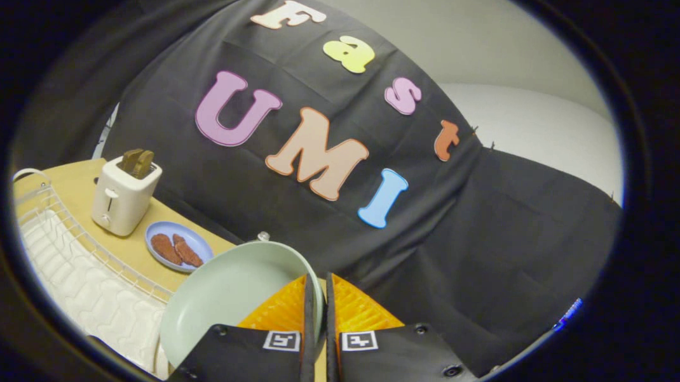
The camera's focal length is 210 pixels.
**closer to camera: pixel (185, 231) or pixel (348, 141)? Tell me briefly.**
Pixel (185, 231) is closer to the camera.

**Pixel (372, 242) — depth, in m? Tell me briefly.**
I'd say 0.948 m.

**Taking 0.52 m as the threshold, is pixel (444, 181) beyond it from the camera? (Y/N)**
Y.

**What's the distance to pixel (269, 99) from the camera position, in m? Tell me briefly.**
Depth: 0.691 m.

